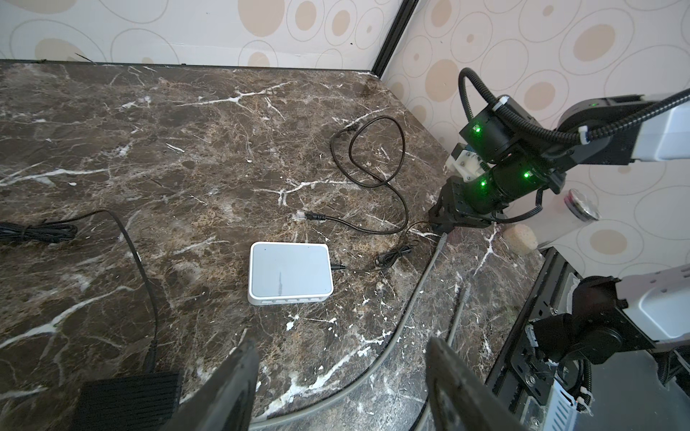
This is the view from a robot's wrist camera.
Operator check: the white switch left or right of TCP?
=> The side of the gripper that the white switch is on is the left.
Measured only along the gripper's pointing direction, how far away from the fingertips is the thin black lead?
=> The gripper's remaining advance to be level with the thin black lead is 26.9cm.
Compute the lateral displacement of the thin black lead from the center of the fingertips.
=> Measured sideways from the fingers, the position of the thin black lead is 8.2cm to the right.
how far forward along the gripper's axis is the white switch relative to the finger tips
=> Looking down the gripper's axis, the fingertips are behind the white switch by 18.2cm.
